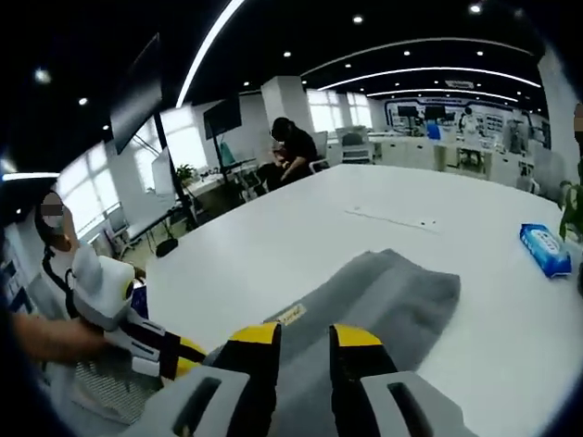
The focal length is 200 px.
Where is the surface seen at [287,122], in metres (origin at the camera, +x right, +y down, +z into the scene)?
(-0.047, -1.006, 1.877)

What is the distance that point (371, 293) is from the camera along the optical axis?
24.0cm

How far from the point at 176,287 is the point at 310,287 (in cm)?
31.1

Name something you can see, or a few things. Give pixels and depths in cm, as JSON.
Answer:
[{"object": "towel", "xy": [396, 298], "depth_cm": 21.2}]

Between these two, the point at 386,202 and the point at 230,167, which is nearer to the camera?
the point at 386,202

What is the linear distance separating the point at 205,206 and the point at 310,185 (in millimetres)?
1679

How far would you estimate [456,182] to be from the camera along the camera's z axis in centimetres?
57.5

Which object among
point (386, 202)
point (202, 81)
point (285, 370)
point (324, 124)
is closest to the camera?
point (285, 370)

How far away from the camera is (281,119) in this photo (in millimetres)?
1879

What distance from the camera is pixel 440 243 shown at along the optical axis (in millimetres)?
310

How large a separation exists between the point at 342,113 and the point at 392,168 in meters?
5.058

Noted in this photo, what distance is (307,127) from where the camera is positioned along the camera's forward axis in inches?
146.82

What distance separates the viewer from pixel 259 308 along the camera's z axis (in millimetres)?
284

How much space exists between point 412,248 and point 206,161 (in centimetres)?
422.0

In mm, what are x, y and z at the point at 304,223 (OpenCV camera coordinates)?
(35, 14, 526)

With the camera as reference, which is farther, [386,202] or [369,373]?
[386,202]

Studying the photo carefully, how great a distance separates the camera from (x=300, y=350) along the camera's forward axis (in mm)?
200

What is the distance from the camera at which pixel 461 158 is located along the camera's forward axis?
2.910 m
